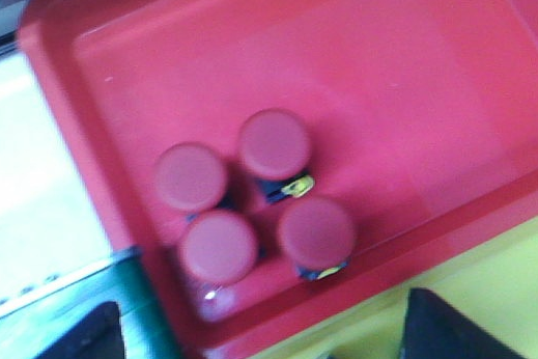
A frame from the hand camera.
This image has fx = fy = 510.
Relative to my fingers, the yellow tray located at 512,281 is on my right.
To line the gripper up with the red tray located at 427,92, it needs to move 106 millimeters to the right.
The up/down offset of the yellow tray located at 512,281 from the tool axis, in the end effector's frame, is 90 millimeters down.
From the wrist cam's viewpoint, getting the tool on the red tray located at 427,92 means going up.
